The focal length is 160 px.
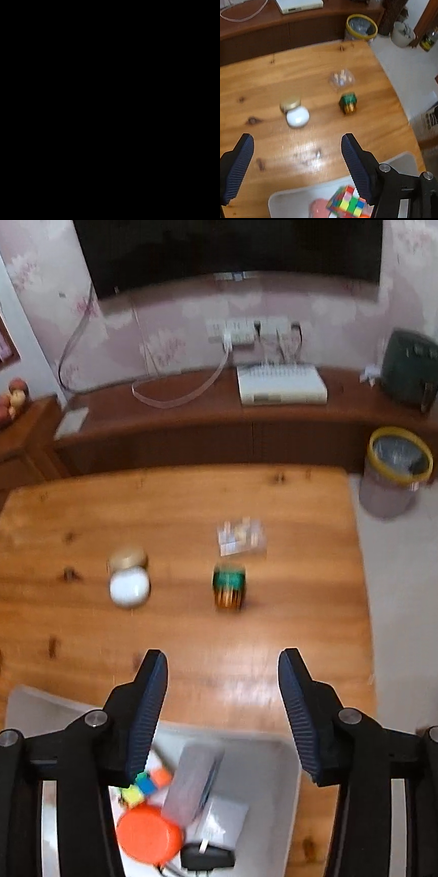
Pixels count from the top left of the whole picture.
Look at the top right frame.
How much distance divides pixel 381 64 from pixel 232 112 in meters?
1.297

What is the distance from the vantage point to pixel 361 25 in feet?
3.698

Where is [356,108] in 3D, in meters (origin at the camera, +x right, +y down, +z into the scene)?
(0.073, -0.001, 0.422)

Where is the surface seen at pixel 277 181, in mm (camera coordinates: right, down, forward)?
(-107, 164, 319)

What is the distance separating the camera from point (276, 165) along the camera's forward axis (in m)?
0.332

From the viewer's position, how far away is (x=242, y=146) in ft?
0.294

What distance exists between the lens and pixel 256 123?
0.359 m

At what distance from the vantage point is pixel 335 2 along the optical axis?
3.511 feet

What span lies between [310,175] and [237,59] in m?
1.125

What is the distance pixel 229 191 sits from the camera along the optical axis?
0.204ft

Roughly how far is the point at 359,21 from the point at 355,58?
831 mm

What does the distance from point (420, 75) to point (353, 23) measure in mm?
863

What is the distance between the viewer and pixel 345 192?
28.4cm

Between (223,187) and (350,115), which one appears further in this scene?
(350,115)

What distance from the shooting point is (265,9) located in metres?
0.931

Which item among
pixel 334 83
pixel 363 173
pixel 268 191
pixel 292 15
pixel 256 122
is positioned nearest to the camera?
pixel 363 173

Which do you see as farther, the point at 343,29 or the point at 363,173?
the point at 343,29

